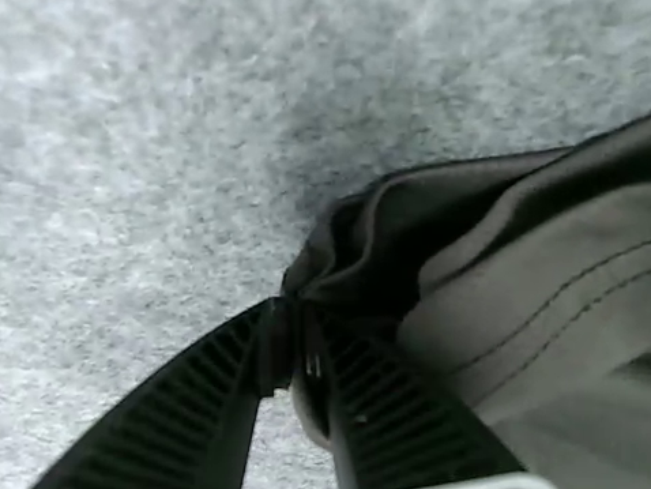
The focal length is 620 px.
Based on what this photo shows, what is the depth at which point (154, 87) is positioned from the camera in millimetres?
100

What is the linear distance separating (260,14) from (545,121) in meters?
0.05

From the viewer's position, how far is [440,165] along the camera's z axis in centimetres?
11.4

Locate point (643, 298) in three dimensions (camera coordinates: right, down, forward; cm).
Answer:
(6.2, 1.0, 12.2)

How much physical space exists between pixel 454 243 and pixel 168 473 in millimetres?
66

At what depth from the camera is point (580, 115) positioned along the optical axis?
10.9cm

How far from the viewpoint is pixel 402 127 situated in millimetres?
109

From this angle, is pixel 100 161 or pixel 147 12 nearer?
pixel 147 12

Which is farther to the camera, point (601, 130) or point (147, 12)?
point (601, 130)

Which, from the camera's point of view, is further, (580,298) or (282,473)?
(282,473)

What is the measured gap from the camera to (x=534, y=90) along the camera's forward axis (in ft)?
0.34

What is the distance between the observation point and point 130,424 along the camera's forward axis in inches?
3.62

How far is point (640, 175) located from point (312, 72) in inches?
2.40

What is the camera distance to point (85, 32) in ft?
0.30

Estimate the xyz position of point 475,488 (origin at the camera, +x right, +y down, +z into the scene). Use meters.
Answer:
(0.019, 0.030, 0.079)

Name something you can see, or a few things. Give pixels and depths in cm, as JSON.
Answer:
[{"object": "grey felt table", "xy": [102, 101], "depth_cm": 10.2}, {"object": "olive-green shirt", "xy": [593, 277], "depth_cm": 11.8}]

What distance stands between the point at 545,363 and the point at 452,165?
0.04 meters

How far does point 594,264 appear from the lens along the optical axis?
117 mm
